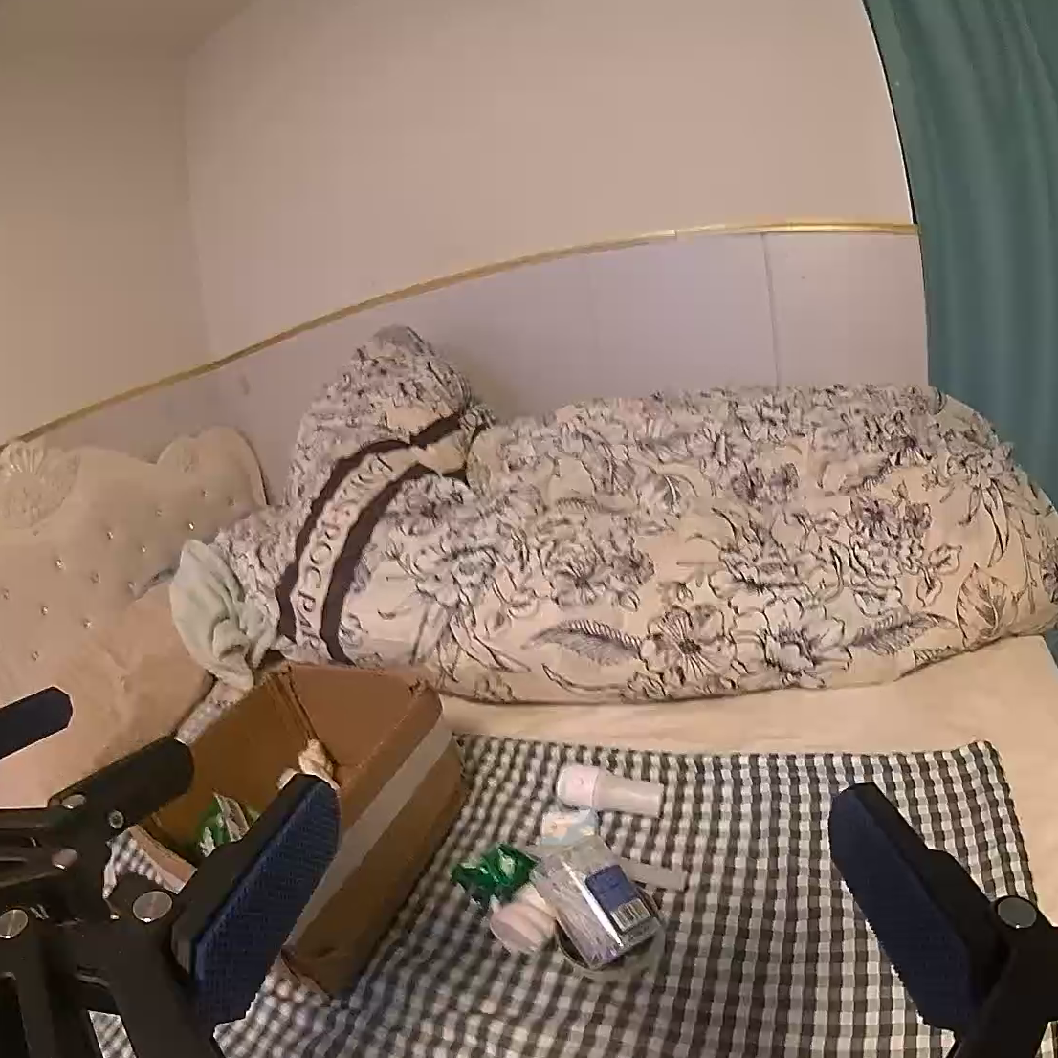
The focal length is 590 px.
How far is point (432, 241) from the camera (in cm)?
121.7
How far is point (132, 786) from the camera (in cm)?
12.3
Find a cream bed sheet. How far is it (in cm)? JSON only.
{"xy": [1004, 696], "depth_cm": 53.8}
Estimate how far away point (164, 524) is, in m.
1.39
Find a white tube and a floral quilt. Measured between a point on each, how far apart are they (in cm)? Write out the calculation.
White tube: pixel (579, 787), depth ≈ 53.1 cm
Floral quilt: pixel (722, 541), depth ≈ 69.0 cm
Gap across the image ≈ 29.9 cm
Depth gap = 69.0 − 53.1 = 15.9 cm
Total distance = √(gap across the image² + depth gap²) = √(29.9² + 15.9²) = 33.9 cm
